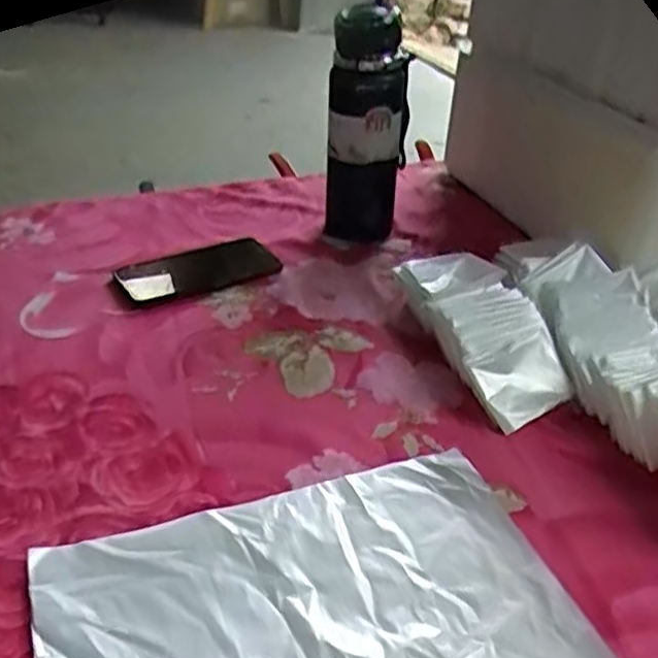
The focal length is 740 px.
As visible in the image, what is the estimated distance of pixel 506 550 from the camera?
47.8cm

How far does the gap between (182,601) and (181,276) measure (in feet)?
1.336

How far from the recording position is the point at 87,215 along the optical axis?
2.530ft

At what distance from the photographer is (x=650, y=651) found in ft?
1.396

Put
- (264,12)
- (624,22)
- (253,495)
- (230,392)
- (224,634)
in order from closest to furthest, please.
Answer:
(224,634) < (253,495) < (230,392) < (624,22) < (264,12)

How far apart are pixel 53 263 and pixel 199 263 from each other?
0.145m

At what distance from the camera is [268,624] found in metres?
0.427

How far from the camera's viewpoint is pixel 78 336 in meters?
0.646

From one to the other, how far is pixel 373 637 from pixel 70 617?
0.178 metres

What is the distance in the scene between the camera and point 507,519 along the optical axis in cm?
50.2

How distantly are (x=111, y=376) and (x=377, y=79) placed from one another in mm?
379

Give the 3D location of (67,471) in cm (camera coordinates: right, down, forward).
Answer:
(-18.7, 10.2, 52.1)

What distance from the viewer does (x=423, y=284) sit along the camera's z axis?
674 mm

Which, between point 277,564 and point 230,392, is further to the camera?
point 230,392

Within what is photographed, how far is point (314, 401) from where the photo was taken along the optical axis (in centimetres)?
59.9

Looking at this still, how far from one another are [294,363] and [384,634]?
0.855 ft

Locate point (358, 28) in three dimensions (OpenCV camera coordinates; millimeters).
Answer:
(27, -279, 688)

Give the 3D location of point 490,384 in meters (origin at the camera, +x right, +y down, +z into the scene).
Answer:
(0.128, 0.044, 0.584)

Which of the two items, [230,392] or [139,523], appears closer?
[139,523]

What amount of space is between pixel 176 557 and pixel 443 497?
0.187 m

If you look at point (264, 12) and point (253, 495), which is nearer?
point (253, 495)

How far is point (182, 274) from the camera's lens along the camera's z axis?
2.537 ft

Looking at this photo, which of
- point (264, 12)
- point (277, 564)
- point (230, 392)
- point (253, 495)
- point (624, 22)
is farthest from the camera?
point (264, 12)
